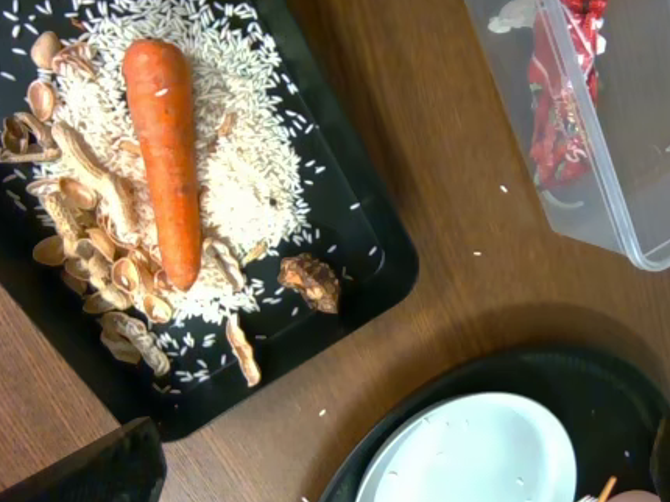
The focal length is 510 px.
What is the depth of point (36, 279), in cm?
26.2
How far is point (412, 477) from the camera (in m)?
0.374
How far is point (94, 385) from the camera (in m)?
0.264
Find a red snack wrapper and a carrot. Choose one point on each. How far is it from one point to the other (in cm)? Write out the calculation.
Red snack wrapper: pixel (558, 152), depth ≈ 31.3 cm
Carrot: pixel (156, 66), depth ≈ 24.9 cm
Difference in the image plane ≈ 21.9 cm
Depth difference = 31.3 − 24.9 = 6.4 cm
Straight-line distance = √(difference in the image plane² + depth difference²) = √(21.9² + 6.4²) = 22.8 cm
